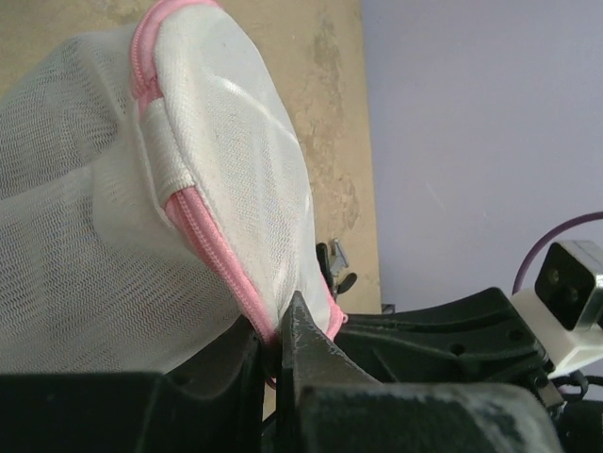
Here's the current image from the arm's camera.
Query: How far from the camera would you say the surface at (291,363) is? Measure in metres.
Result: roughly 0.085 meters
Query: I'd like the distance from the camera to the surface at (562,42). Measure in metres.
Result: roughly 0.560 meters
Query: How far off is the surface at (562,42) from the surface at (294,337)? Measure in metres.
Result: roughly 0.651 meters
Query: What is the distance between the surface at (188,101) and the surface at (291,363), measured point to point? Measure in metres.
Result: roughly 0.075 meters
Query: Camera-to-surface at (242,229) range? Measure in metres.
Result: roughly 0.117 meters
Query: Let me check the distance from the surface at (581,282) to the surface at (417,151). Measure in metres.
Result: roughly 0.479 meters
